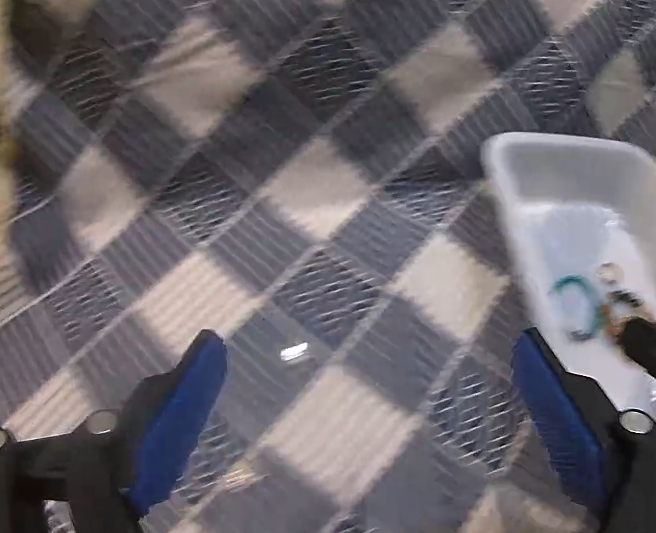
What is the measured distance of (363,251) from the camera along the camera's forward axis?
1.166ft

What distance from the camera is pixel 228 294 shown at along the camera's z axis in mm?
329

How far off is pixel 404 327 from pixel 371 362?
0.038 meters

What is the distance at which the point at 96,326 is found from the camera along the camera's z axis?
307 mm

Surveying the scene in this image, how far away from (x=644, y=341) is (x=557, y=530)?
0.178 meters

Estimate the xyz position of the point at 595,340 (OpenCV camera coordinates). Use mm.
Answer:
(221, 68, 305)

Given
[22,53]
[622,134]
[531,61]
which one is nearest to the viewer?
[22,53]

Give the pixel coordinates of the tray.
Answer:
(511,178)

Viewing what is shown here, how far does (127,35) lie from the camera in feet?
0.872

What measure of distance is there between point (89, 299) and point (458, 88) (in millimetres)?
362

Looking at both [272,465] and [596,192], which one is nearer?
[272,465]

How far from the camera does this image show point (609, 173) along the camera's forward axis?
1.192ft

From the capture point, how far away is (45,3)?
8.99 inches

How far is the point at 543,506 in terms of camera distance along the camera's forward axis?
0.766 feet

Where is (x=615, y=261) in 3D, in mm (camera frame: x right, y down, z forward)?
(279, 2, 350)

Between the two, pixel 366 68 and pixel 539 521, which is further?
pixel 366 68

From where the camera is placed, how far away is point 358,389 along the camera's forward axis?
28.9cm

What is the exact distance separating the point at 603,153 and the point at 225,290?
376 millimetres
